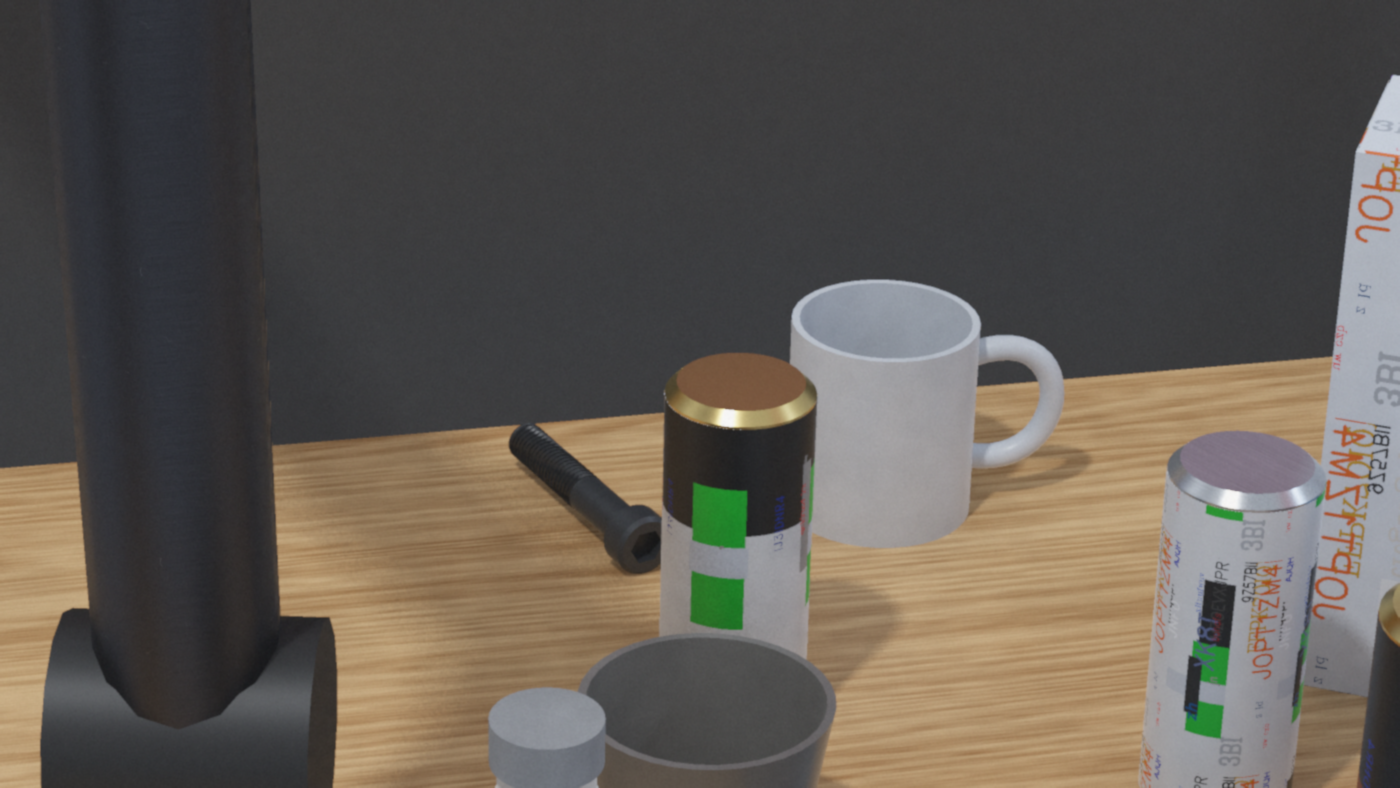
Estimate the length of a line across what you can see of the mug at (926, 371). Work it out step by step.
Actual size: about 10.1 cm
Edges: (915, 283), (947, 533)
Size in pixels = sqrt((947 - 915)^2 + (533 - 283)^2) = 252 px
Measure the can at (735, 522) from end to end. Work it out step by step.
Actual size: about 9.8 cm
Edges: (731, 634), (742, 353)
Size in pixels = sqrt((742 - 731)^2 + (634 - 353)^2) = 281 px
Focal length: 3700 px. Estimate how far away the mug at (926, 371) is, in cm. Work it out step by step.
Depth = focal length * actual size / size in pixels = 3700 * 10.1 / 252 = 148.3 cm
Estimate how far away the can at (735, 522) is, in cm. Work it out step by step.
Depth = focal length * actual size / size in pixels = 3700 * 9.8 / 281 = 129.0 cm
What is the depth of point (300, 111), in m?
1.602
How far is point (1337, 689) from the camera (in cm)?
136.2
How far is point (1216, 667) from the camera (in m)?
1.244
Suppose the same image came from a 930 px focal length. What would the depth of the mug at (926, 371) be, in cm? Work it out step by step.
Depth = focal length * actual size / size in pixels = 930 * 10.1 / 252 = 37.3 cm
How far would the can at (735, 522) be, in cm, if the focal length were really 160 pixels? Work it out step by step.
Depth = focal length * actual size / size in pixels = 160 * 9.8 / 281 = 5.6 cm
